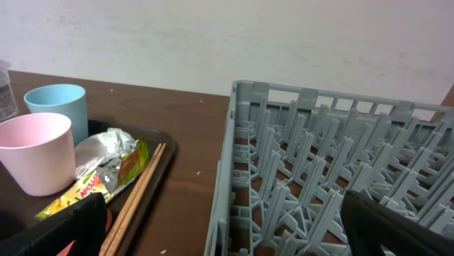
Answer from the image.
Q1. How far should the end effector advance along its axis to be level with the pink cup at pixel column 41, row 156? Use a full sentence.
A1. The remaining forward travel before the fingers are even with the pink cup at pixel column 41, row 156 is 133 mm.

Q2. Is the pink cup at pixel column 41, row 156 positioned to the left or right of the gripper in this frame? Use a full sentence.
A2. To bring the tool in line with the pink cup at pixel column 41, row 156, nudge it left.

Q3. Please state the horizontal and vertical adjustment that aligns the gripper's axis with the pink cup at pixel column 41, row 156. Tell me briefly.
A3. It's 195 mm to the left and 57 mm down.

